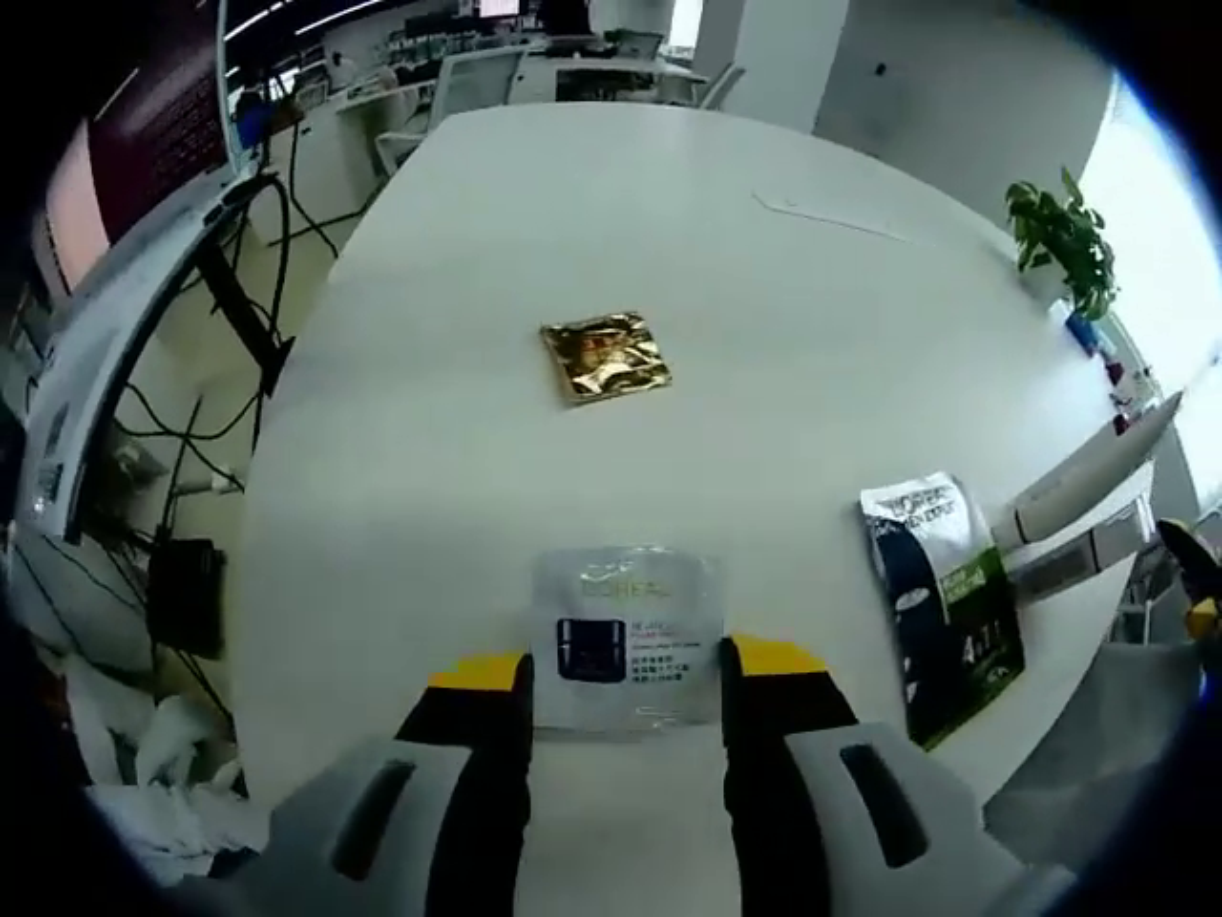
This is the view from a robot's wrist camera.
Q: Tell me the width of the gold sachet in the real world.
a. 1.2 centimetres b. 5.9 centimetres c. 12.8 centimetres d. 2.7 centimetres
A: b. 5.9 centimetres
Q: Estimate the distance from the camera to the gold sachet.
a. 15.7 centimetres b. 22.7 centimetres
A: b. 22.7 centimetres
